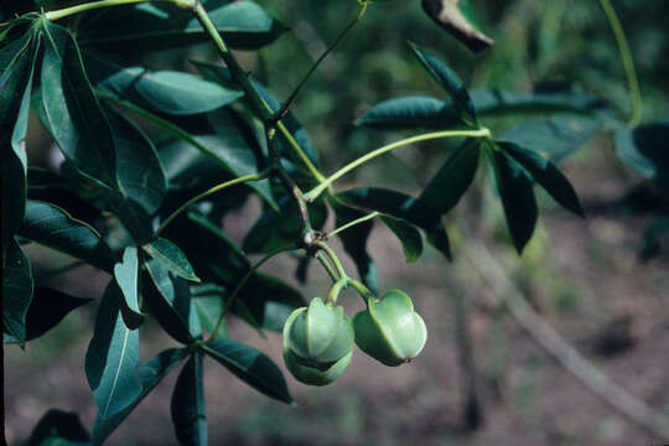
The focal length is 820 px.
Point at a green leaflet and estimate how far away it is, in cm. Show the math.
Location: (76, 109)
Edge pixels: (45, 20), (110, 188)
Span in the image = √((110 - 45)² + (188 - 20)²) = 180 px
Real span ≈ 6.3 cm
Distance from the camera = focal length × real span / span in the image = 820 × 6.3 / 180 = 28.7 cm
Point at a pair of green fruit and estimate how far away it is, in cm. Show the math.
Location: (338, 335)
Edge pixels: (284, 349), (424, 322)
Span in the image = √((424 - 284)² + (349 - 322)²) = 143 px
Real span ≈ 4.7 cm
Distance from the camera = focal length × real span / span in the image = 820 × 4.7 / 143 = 27.0 cm
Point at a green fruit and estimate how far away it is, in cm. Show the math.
Location: (317, 343)
Edge pixels: (314, 384), (320, 297)
Span in the image = √((320 - 314)² + (384 - 297)²) = 87 px
Real span ≈ 2.8 cm
Distance from the camera = focal length × real span / span in the image = 820 × 2.8 / 87 = 26.4 cm
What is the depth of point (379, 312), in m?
0.28
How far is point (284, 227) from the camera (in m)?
0.39
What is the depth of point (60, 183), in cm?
35.0
